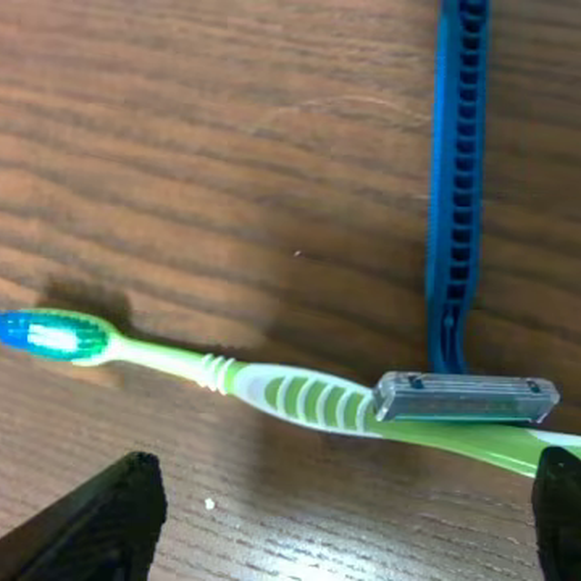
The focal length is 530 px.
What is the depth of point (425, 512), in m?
0.13
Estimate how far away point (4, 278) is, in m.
0.16
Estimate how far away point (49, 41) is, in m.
0.16
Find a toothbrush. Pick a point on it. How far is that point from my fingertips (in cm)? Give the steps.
Where the fingertips would meet: pixel (330, 477), depth ≈ 9.5 cm
Toothbrush: pixel (310, 397), depth ≈ 12.5 cm
Ahead = object depth − fingertip depth = 12.5 − 9.5 = 3.0 cm
Right of the fingertips ≈ -0.5 cm
Down from the fingertips ≈ -0.9 cm
Total distance = √(ahead² + right² + down²) = √(3.0² + (-0.5)² + (-0.9)²) = 3.2 cm
